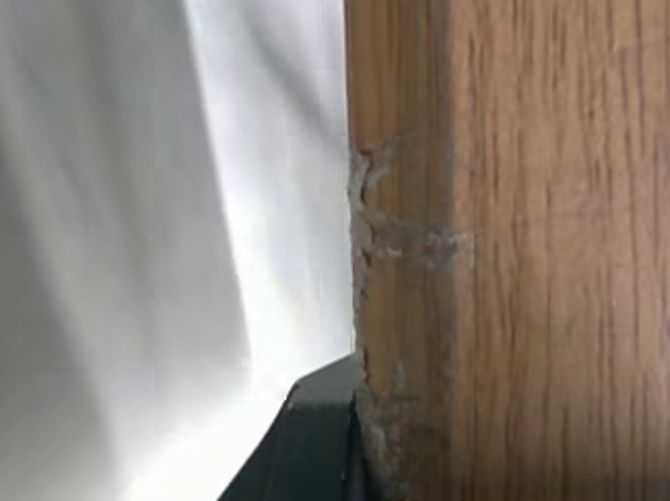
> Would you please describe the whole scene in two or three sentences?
A brown wood-grain surface fills the right side of the photo, and its left edge looks scuffed, with whitish marks. On the left is a pale, softly blurred background with folds like those of draped fabric. A dark, angular object, possibly part of the gripper, pokes in at the bottom beside the wooden edge.
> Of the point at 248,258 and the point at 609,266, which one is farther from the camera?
the point at 248,258
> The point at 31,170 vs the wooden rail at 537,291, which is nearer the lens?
the wooden rail at 537,291
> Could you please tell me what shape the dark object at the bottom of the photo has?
The visible part is angular and wedge-like, with a sloping top.
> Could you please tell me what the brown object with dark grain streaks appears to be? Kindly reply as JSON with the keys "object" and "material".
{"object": "wooden board or panel", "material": "wood or wood-look surface"}
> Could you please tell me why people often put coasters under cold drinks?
Coasters catch the moisture that drips off the glass, so it doesn't leave marks on the table.
